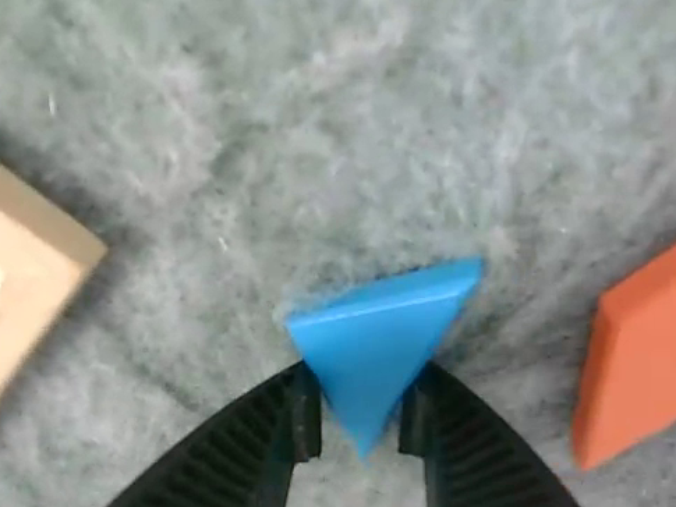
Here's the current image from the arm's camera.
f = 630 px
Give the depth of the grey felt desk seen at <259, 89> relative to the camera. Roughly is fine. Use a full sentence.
Looking through the camera, the grey felt desk seen at <259, 89> is about 93 millimetres away.
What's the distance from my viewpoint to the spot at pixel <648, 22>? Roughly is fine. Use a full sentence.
The estimated depth of the spot at pixel <648, 22> from the camera is 83 millimetres.
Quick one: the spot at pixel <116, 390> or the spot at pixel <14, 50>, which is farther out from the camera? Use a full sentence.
Of the spot at pixel <14, 50> and the spot at pixel <116, 390>, the more distant from the viewpoint is the spot at pixel <116, 390>.
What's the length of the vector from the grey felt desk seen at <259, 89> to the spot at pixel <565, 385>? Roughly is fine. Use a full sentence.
A string stretched from the grey felt desk seen at <259, 89> to the spot at pixel <565, 385> would measure 73 millimetres.
